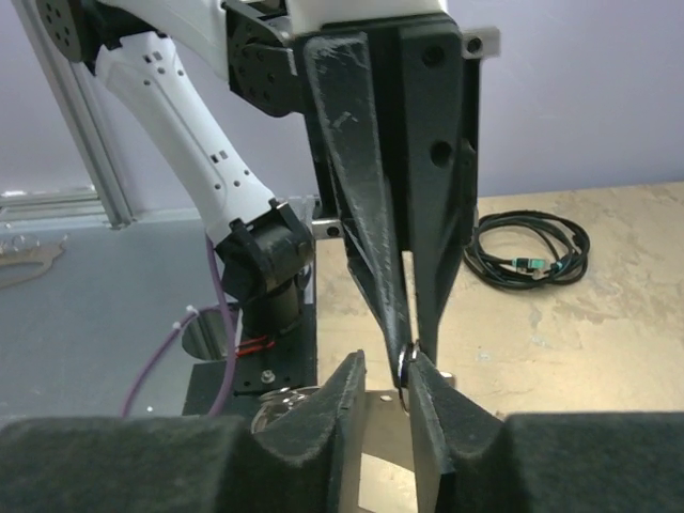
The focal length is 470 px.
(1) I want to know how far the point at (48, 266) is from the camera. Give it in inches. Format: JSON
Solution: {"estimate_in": 27.0}
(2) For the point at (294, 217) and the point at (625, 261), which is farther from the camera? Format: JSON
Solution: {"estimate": "point at (625, 261)"}
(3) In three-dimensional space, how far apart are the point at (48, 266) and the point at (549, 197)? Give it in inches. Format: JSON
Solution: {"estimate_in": 30.1}
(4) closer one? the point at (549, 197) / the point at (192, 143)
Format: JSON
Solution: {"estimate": "point at (192, 143)"}
